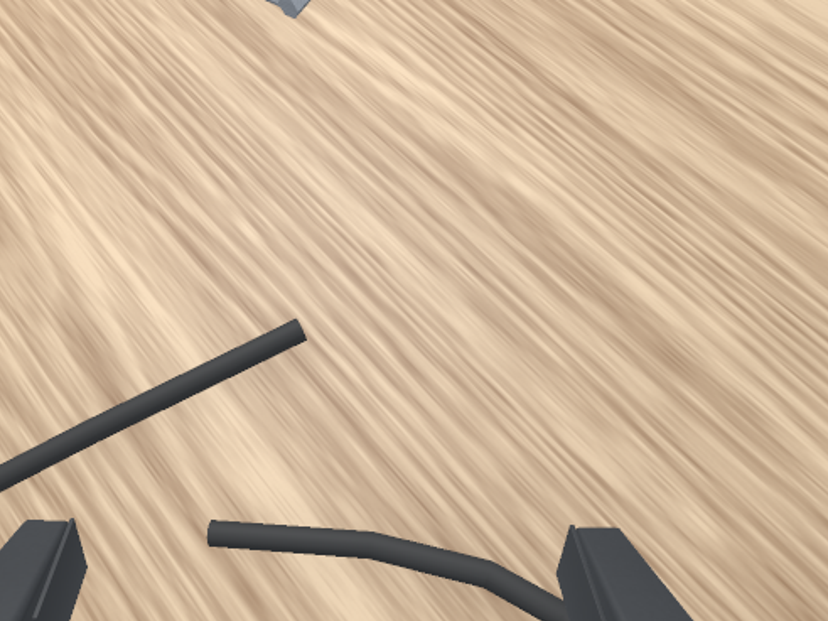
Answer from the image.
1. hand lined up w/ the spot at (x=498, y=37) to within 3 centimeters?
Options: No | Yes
No
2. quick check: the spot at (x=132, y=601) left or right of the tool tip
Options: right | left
left
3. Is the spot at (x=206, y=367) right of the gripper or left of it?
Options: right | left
left
